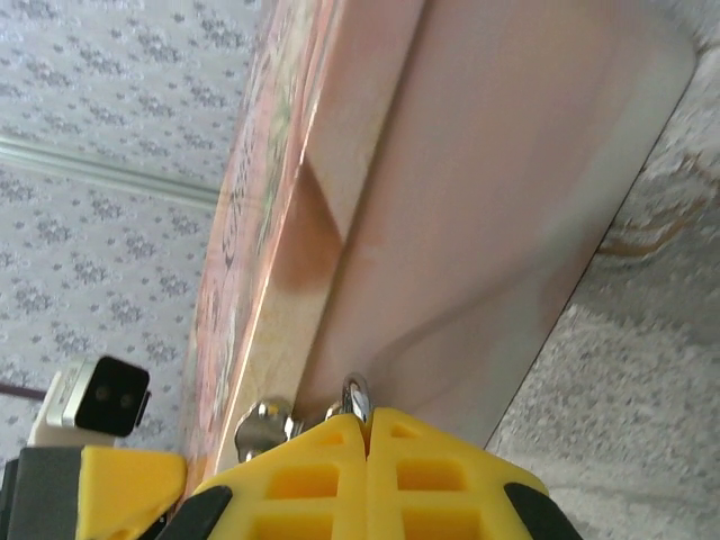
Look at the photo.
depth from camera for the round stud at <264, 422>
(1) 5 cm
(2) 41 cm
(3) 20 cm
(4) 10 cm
(4) 10 cm
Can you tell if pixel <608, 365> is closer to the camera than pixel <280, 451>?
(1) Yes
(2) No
(2) No
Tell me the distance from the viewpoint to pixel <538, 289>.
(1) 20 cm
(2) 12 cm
(2) 12 cm
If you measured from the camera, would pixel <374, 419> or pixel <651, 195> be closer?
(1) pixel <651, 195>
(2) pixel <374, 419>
(2) pixel <374, 419>
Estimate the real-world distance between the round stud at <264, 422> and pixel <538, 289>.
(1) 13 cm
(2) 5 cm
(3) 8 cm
(3) 8 cm
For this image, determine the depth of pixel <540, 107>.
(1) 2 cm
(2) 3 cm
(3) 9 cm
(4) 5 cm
(3) 9 cm
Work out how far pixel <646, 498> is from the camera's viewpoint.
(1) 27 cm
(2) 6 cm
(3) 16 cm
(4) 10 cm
(4) 10 cm
